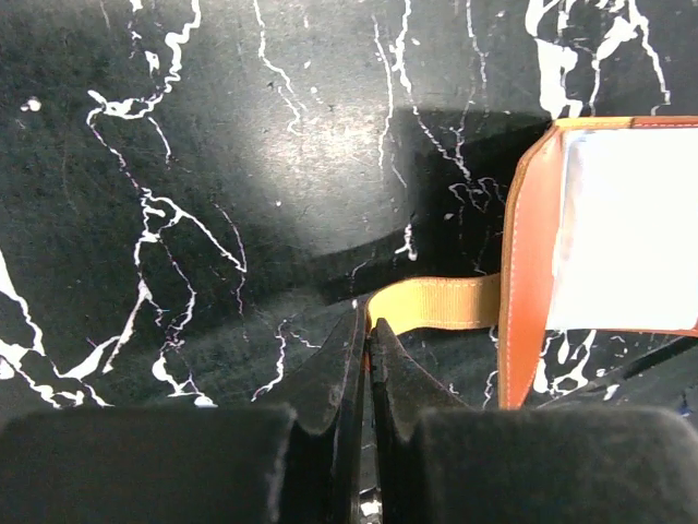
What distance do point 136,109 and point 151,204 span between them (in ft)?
0.09

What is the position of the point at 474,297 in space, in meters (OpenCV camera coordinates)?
(0.049, 0.014, 0.181)

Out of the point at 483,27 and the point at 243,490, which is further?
the point at 483,27

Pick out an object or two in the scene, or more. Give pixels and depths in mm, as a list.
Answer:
- tan strap (443, 302): 180 mm

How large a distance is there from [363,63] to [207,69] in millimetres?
47

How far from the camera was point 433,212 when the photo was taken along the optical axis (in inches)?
7.18

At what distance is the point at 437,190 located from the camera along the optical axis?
17.9cm

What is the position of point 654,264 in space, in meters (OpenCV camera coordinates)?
(0.130, 0.001, 0.192)

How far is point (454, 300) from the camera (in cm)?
18.0

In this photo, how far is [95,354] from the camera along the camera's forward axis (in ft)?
0.53

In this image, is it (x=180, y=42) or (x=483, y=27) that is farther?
(x=483, y=27)

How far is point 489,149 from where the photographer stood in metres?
0.18

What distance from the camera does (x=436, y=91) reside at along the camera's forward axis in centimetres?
16.1

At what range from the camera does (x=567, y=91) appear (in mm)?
179

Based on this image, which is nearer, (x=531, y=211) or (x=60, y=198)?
(x=60, y=198)

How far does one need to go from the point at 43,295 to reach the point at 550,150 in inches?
6.75

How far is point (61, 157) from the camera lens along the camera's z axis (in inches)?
5.23

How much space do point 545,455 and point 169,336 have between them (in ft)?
0.51
